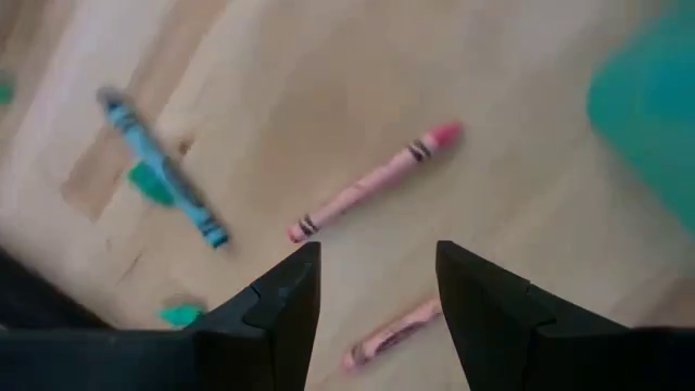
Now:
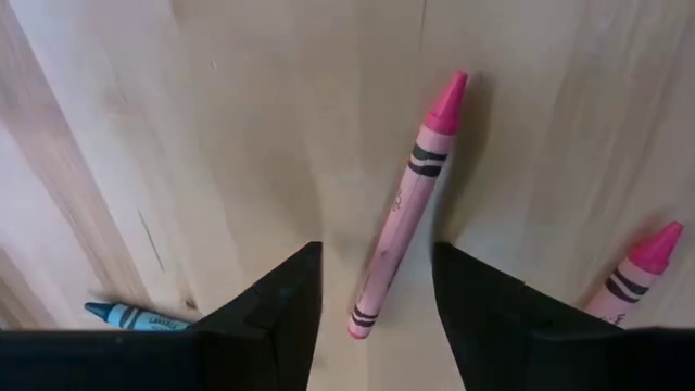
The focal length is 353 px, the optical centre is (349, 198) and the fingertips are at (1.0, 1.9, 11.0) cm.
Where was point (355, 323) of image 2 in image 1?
[299, 227]
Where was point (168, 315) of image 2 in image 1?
[157, 142]
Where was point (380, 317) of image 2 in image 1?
[323, 232]
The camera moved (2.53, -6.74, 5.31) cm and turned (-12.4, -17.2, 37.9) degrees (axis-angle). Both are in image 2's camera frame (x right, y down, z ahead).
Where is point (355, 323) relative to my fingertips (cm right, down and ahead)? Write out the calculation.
In image 1: (299, 227)
Lens distortion: small
Corrected for the turn = (299, 227) rotated by (12.4, 17.2, -37.9) degrees = (402, 146)
Disparity in y = 146 - 323 = -177 px
Pixels from centre = 146 - 198 = -52 px
Depth = (focal length * move down - pixels from centre * move ahead) / disparity = (353 * (-6.74) - (-52) * 5.31) / (-177) = (-2379.22 - (-276.12)) / (-177) = -2103.1 / (-177) = 11.9 cm
Right of the camera = (x - centre x) * depth / focal length = (355 - 349) * 11.9 / 353 = 0.2 cm
Down from the camera = (y - centre y) * depth / focal length = (323 - 198) * 11.9 / 353 = 4.2 cm
From the fingertips = (right, down, depth) - fingertips = (0.2, 4.2, 11.9) - (1.0, 1.9, 11.0) = (-0.8, 2.3, 0.9) cm
Would closing now pinch that exact spot? no
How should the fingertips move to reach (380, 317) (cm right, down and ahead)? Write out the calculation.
In image 1: (323, 232)
Lens distortion: small
Corrected for the turn = (323, 232) rotated by (12.4, 17.2, -37.9) degrees = (425, 134)
Disparity in y = 134 - 317 = -183 px
Pixels from centre = 134 - 198 = -64 px
Depth = (focal length * move down - pixels from centre * move ahead) / disparity = (353 * (-6.74) - (-64) * 5.31) / (-183) = (-2379.22 - (-339.84)) / (-183) = -2039.38 / (-183) = 11.1 cm
Right of the camera = (x - centre x) * depth / focal length = (380 - 349) * 11.1 / 353 = 1.0 cm
Down from the camera = (y - centre y) * depth / focal length = (317 - 198) * 11.1 / 353 = 3.7 cm
From the fingertips = (right, down, depth) - fingertips = (1.0, 3.7, 11.1) - (1.0, 1.9, 11.0) = (0.0, 1.8, 0.1) cm
Would closing now pinch that exact spot? maybe
